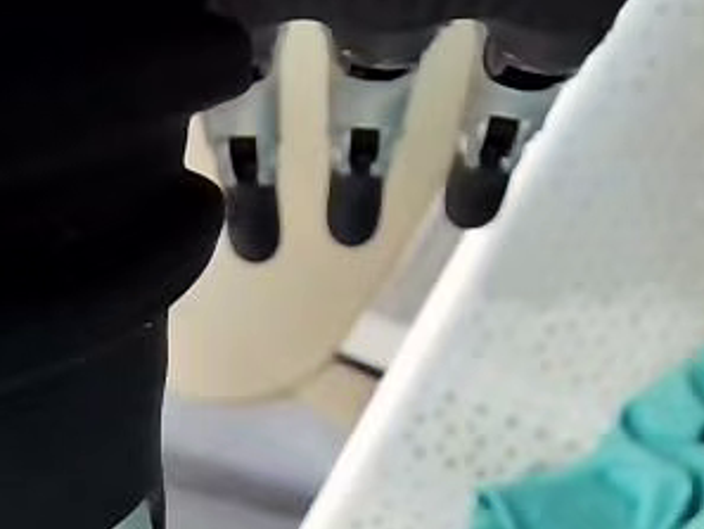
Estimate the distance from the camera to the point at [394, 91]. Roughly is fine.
118 millimeters
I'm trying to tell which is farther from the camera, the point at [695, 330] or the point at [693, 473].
the point at [695, 330]
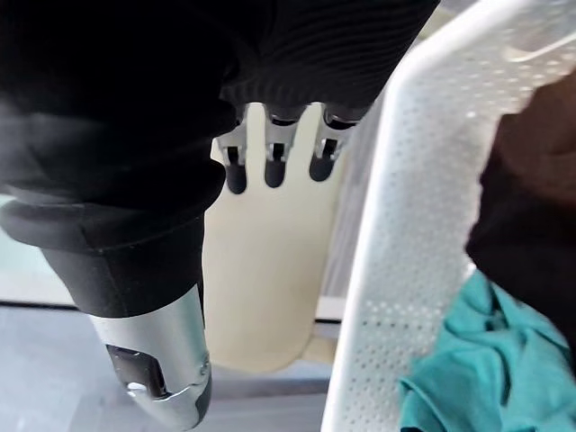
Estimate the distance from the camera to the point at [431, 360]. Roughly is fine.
257 millimeters
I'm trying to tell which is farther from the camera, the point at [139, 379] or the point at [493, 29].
the point at [493, 29]
